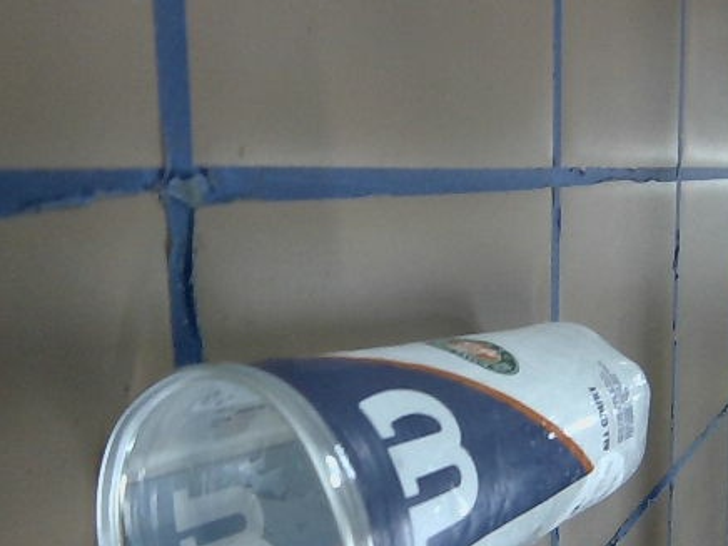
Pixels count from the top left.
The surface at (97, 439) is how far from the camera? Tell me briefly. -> The z-distance from the camera to the surface at (97, 439) is 0.184 m.
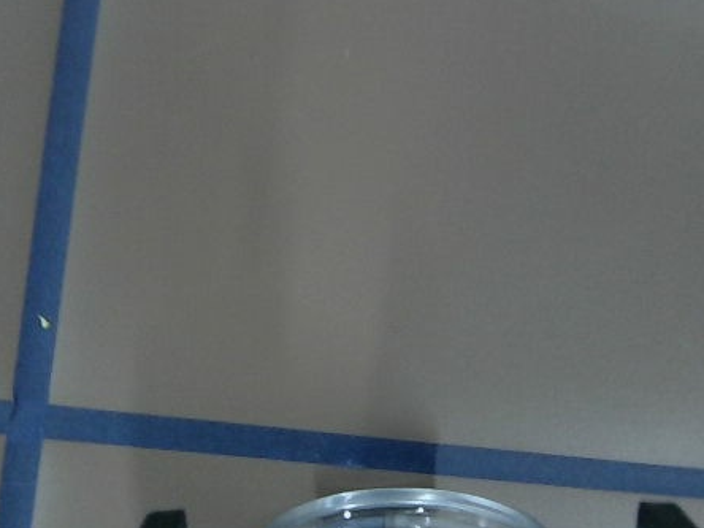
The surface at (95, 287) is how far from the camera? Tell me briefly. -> The z-distance from the camera to the surface at (95, 287) is 0.210 m.
